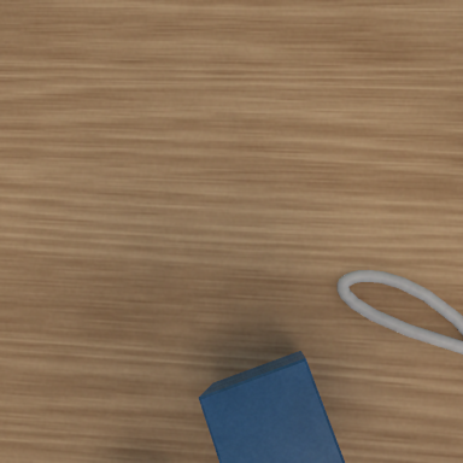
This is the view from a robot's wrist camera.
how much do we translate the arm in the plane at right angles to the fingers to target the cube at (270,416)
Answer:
12 millimeters to the right and 82 millimeters down, roughly.
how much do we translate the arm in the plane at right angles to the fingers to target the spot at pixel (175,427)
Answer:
31 millimeters to the left and 122 millimeters down, roughly.
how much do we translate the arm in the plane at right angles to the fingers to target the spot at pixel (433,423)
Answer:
92 millimeters to the right and 113 millimeters down, roughly.
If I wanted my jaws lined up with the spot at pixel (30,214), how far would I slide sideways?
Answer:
It's 113 millimeters to the left.
